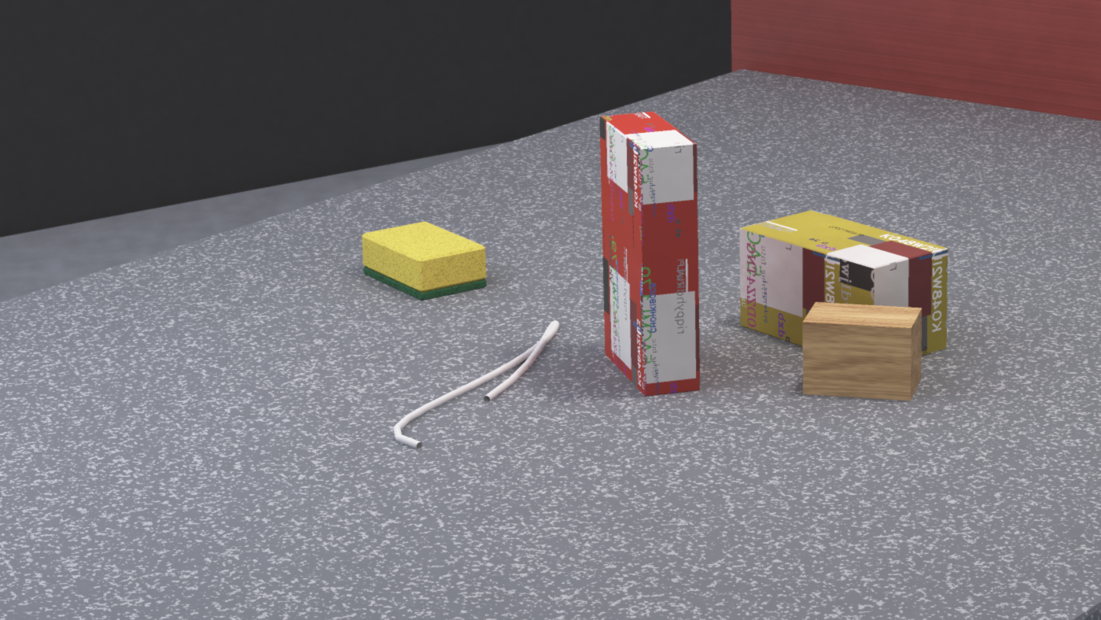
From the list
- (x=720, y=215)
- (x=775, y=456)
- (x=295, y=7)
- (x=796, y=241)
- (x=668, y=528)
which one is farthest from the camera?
(x=295, y=7)

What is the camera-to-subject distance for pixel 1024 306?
6.868 feet

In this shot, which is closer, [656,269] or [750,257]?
[656,269]

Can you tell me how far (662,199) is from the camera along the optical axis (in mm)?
1889

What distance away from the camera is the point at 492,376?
1.966 metres

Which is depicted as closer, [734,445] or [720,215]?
[734,445]

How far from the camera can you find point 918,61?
8.956 ft

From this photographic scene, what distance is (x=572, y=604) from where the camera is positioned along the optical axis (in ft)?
5.232

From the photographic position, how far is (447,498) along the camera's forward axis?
1.756 metres

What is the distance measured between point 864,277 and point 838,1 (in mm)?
865

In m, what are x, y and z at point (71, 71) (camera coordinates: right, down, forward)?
(-0.869, -0.433, 5.277)

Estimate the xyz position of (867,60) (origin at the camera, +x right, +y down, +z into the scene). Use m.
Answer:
(0.301, -0.238, 2.767)

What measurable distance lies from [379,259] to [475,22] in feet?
11.784

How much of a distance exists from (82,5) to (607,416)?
139.26 inches

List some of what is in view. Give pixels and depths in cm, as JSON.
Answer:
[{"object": "box", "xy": [837, 274], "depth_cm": 197.3}]

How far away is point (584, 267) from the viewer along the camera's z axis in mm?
2218

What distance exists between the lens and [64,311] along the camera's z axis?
2.148 meters

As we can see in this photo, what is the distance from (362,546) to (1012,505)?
385 mm
